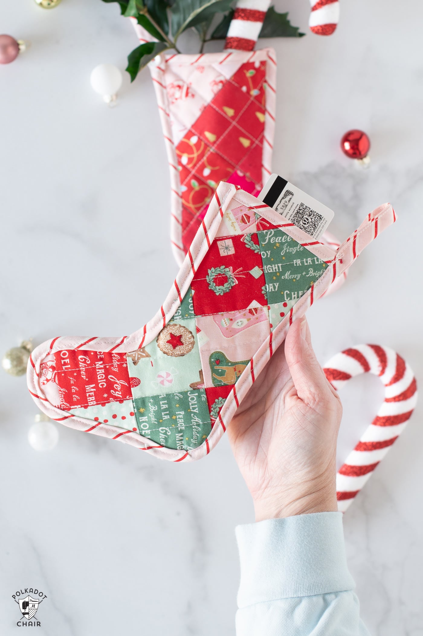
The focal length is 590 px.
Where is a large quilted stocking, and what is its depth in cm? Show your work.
Pixel: (198, 332)
Edge pixels: (78, 429), (389, 205)
Span in pixels = sqrt((389 - 78)**2 + (429 - 205)**2) = 383 px
Real span ~ 27.7 cm
Depth = focal length * real span / span in pixels = 590 * 27.7 / 383 = 42.7 cm
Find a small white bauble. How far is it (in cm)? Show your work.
Pixel: (106, 81)
Edge pixels: (102, 64), (111, 101)
Span in pixels = sqrt((111 - 102)**2 + (101 - 64)**2) = 38 px
Real span ~ 3.4 cm
Depth = focal length * real span / span in pixels = 590 * 3.4 / 38 = 52.8 cm
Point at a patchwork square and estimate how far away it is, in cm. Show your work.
Pixel: (230, 341)
Edge pixels: (203, 378), (266, 306)
Span in pixels = sqrt((266 - 203)**2 + (378 - 306)**2) = 96 px
Real span ~ 6.9 cm
Depth = focal length * real span / span in pixels = 590 * 6.9 / 96 = 42.4 cm
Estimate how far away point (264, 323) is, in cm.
42.6
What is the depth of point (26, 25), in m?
0.541
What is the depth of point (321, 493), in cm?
43.1
